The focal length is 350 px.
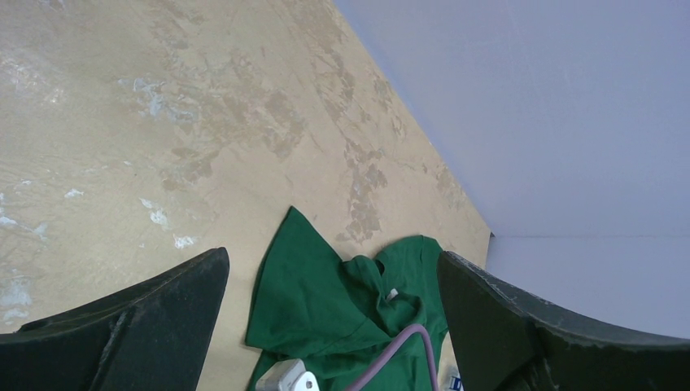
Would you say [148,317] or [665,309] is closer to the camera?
[148,317]

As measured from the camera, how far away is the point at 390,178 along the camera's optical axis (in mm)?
673

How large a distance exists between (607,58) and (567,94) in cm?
8.1

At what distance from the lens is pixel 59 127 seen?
303mm

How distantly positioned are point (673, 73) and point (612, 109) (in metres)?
0.09

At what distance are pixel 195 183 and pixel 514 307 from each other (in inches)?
14.73

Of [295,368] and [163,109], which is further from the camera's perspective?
[163,109]

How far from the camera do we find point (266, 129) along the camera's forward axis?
1.533ft

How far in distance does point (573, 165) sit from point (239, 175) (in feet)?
2.24

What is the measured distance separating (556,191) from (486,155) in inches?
7.62

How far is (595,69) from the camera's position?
55.3 cm

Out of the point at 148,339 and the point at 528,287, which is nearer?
the point at 148,339

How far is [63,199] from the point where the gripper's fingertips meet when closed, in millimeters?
287

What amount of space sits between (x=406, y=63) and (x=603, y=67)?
316mm

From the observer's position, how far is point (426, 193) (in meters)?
0.77

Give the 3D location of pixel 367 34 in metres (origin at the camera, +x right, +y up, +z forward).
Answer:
(0.032, 0.291, 0.628)

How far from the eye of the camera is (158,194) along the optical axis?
360 mm

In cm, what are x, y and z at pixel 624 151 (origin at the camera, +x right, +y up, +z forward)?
(52.8, 8.7, 66.7)

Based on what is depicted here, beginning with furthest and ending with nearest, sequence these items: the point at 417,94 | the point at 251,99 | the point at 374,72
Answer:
1. the point at 417,94
2. the point at 374,72
3. the point at 251,99

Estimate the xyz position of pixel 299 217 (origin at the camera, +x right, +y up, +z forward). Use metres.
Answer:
(-0.071, -0.029, 0.492)

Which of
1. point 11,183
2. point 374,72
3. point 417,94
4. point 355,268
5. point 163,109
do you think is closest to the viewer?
point 11,183

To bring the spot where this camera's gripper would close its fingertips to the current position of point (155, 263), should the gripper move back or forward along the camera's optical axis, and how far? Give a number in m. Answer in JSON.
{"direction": "forward", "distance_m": 0.205}

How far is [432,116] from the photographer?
0.74 meters

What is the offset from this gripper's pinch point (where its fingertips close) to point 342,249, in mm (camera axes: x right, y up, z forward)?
(-4, -59, 412)

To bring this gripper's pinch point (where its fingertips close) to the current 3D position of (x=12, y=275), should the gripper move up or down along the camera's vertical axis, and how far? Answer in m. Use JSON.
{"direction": "down", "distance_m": 0.038}

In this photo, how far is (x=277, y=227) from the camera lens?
1.541ft

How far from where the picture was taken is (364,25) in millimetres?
616
